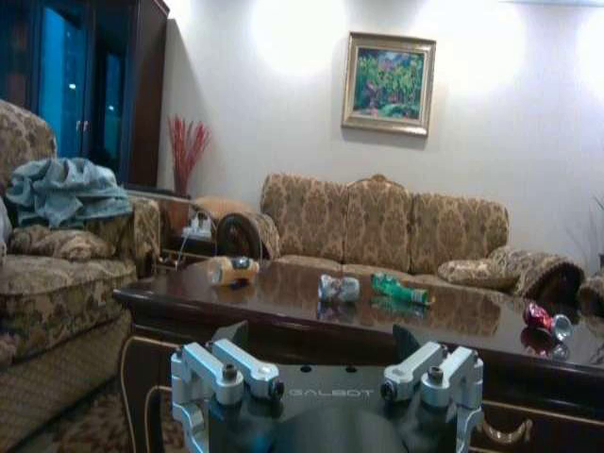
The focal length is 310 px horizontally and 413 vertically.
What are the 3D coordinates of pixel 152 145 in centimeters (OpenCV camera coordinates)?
(-150.0, -60.3, 297.5)

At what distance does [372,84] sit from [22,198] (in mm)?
2576

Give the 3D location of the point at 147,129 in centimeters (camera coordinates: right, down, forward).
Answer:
(-149.8, -69.8, 288.0)

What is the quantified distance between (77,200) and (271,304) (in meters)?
1.142

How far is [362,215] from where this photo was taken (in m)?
2.574

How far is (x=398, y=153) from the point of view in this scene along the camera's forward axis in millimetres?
2841

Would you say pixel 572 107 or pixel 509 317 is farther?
pixel 572 107

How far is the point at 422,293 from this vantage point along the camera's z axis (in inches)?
40.61

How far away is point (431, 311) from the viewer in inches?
38.29

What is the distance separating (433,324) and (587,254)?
110.07 inches

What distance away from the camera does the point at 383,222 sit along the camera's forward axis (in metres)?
2.545

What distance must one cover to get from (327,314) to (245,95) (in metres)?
2.531

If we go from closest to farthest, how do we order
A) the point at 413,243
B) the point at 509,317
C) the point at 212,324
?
the point at 212,324
the point at 509,317
the point at 413,243

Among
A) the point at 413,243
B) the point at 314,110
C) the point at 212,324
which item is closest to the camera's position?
the point at 212,324

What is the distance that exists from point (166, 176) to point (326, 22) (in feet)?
6.346

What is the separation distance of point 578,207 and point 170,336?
10.989 feet

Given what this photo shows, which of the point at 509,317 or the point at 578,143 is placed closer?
the point at 509,317

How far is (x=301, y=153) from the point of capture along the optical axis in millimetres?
2935

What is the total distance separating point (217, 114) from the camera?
118.49 inches

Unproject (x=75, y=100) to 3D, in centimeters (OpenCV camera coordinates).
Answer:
(-208.9, -86.4, 274.7)

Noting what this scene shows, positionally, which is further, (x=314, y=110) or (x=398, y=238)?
(x=314, y=110)

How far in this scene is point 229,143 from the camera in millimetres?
3000

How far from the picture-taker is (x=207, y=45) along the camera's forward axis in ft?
9.878
